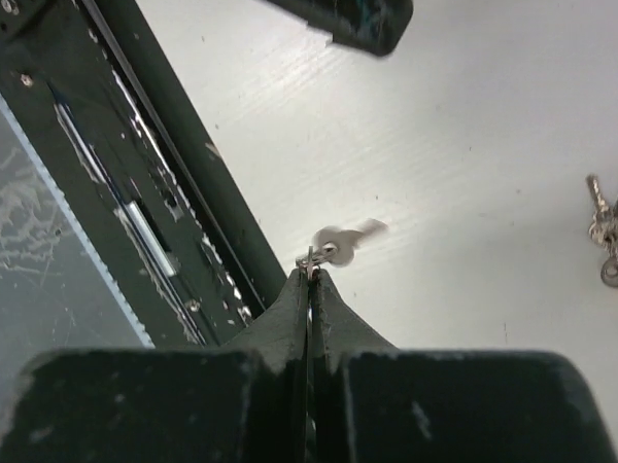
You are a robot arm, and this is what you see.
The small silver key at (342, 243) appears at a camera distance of 29 cm.
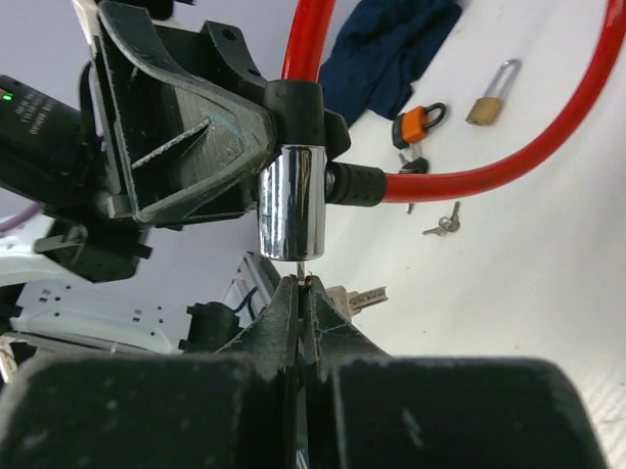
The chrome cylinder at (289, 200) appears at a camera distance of 13 cm.
